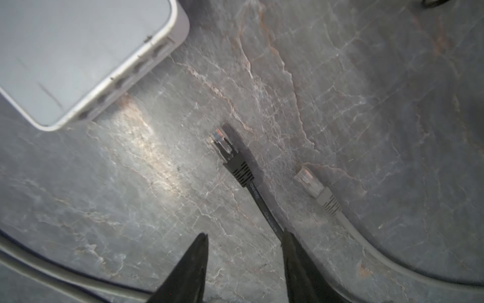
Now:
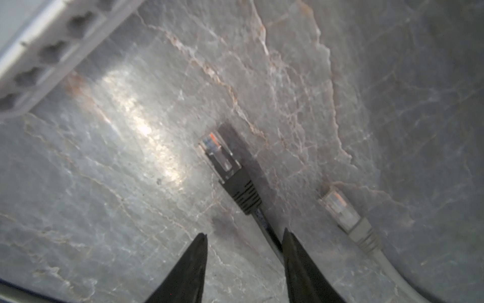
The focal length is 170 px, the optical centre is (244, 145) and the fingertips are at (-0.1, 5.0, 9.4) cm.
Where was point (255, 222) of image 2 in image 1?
[250, 195]
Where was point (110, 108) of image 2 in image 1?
[148, 116]
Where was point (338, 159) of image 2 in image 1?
[305, 146]
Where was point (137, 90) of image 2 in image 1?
[167, 103]
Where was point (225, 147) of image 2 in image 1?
[227, 139]
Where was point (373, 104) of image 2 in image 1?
[323, 107]
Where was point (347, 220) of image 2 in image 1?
[314, 188]
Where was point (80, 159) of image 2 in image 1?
[123, 153]
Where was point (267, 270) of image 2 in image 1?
[261, 238]
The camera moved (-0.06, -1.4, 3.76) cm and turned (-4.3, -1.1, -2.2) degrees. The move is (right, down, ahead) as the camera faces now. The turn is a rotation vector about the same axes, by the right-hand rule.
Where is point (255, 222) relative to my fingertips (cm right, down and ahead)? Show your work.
Match in image 1: (250, 195)
Lens distortion: small
With the camera's turn undone = (250, 195) rotated by (4.3, 1.1, 2.2) degrees = (251, 182)
Shift in y = 182 - 222 = -40 px
Pixels from centre = 182 - 145 = 37 px
Depth = (focal length · move down - pixels from centre · move ahead) / shift = (170 · (-1.4) - 37 · 3.76) / (-40) = (-238 - 139.12) / (-40) = -377.12 / (-40) = 9.4 cm
Right of the camera ≈ 0.6 cm
Down from the camera ≈ 4.0 cm
From the fingertips = (right, down, depth) - fingertips = (0.6, 4.0, 9.4) - (-0.1, 5.0, 9.4) = (0.7, -1.0, 0.0) cm
If I closed now, would that point be between the fingertips? yes
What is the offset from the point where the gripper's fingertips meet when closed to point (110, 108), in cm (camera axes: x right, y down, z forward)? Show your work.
Match in image 1: (148, 116)
Lens distortion: small
With the camera's turn undone = (148, 116) rotated by (4.3, 1.1, 2.2) degrees = (152, 99)
Shift in x = 152 - 110 = 42 px
Pixels from centre = 152 - 244 = -92 px
Depth = (focal length · move right - pixels from centre · move ahead) / shift = (170 · (-0.06) - (-92) · 3.76) / 42 = (-10.2 - (-345.92)) / 42 = 335.72 / 42 = 8.0 cm
Right of the camera ≈ -6.4 cm
Down from the camera ≈ -1.6 cm
From the fingertips = (right, down, depth) - fingertips = (-6.4, -1.6, 8.0) - (-0.1, 5.0, 9.4) = (-6.3, -6.6, -1.4) cm
If I closed now, would that point be between the fingertips? no
